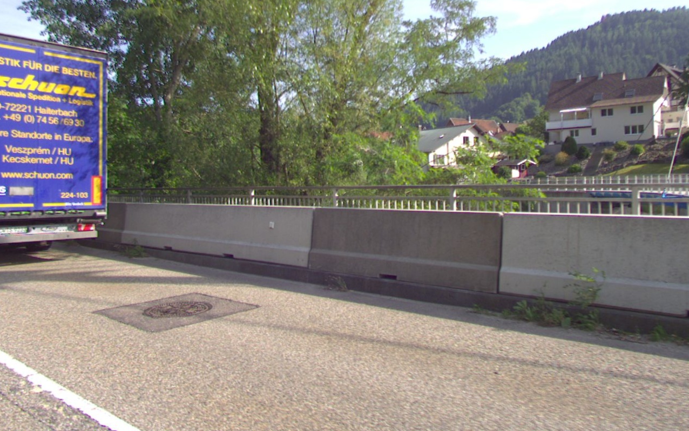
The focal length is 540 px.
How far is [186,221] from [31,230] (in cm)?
264

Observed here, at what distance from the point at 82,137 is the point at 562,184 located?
25.6ft

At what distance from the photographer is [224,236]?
9.59m

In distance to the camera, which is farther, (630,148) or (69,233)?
(630,148)

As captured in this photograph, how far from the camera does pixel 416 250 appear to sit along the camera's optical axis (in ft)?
22.9

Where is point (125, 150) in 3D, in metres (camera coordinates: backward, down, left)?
(-9.94, -1.18, 4.07)

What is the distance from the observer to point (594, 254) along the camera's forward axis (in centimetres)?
563

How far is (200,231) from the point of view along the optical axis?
1012 centimetres

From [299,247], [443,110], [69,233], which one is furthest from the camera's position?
[443,110]

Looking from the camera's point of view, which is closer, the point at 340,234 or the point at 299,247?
the point at 340,234

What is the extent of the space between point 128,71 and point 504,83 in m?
10.6

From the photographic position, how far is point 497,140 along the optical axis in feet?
31.9

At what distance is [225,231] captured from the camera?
377 inches

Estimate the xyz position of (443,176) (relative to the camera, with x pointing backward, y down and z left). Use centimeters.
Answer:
(-959, -68, -176)

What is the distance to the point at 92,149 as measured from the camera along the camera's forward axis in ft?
30.5

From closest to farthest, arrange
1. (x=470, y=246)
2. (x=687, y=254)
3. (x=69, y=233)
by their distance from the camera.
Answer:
(x=687, y=254) < (x=470, y=246) < (x=69, y=233)

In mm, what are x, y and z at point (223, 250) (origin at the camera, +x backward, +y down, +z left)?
(-9557, 587, 2136)

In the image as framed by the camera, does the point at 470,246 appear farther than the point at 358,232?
No

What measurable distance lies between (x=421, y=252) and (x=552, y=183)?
6.54 feet

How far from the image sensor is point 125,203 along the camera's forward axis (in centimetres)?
998

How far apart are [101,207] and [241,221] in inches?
106

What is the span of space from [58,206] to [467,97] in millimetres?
11359

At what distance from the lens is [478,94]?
15.3 metres
